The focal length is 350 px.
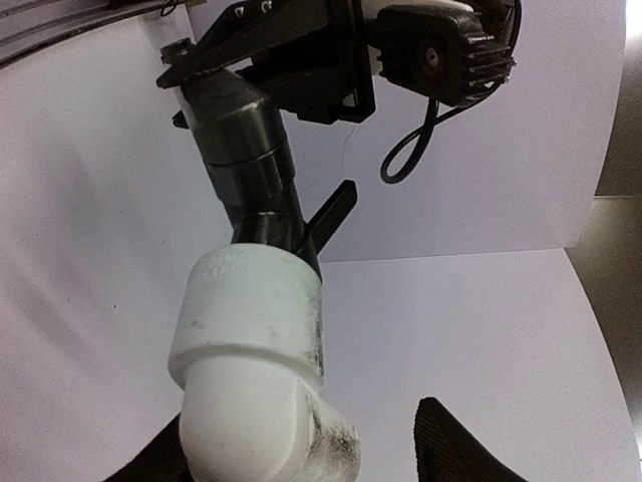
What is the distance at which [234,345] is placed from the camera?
6.2 centimetres

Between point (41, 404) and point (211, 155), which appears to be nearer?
point (211, 155)

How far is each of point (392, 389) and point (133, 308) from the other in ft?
1.800

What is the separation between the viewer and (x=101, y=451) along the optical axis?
0.310m

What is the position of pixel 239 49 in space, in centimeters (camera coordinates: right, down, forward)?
(-3.1, -7.9, 12.5)

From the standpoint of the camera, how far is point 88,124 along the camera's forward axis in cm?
34.6

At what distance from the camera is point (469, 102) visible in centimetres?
11.0

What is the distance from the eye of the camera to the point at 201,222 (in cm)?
62.8

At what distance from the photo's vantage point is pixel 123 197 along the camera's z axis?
1.365ft

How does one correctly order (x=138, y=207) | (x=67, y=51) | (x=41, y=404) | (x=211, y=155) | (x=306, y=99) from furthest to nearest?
(x=138, y=207), (x=67, y=51), (x=41, y=404), (x=306, y=99), (x=211, y=155)

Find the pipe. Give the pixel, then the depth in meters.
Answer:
(252, 151), 0.093 meters

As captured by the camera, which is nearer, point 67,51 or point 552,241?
point 67,51

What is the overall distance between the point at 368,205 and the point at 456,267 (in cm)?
31.4

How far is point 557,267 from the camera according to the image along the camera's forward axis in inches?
33.08

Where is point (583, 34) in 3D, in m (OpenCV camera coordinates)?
(0.589, -0.452, 0.499)

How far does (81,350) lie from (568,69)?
1007 millimetres

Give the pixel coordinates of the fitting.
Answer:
(252, 342)

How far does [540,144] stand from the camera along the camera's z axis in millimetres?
695

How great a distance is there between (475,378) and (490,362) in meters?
0.055
